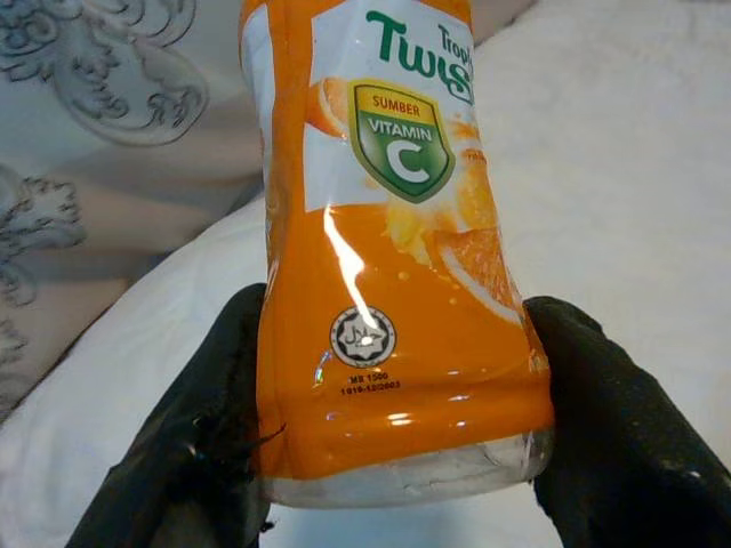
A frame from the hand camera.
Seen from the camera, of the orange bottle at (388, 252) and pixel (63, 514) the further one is pixel (63, 514).
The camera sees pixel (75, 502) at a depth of 24.1 cm.
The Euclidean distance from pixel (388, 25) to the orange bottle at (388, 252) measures 4.7 cm.
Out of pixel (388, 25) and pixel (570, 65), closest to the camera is pixel (388, 25).
